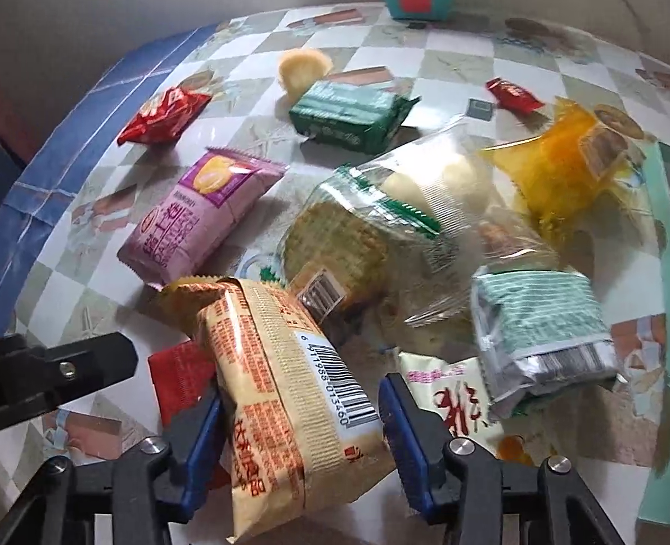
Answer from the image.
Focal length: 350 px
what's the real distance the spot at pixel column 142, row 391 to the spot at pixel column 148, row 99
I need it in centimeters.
35.7cm
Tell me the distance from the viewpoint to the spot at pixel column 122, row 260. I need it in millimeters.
194mm
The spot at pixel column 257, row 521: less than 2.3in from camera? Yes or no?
no
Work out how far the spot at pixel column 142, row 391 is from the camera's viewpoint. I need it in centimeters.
17.1cm
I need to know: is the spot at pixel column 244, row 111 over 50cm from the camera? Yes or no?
no
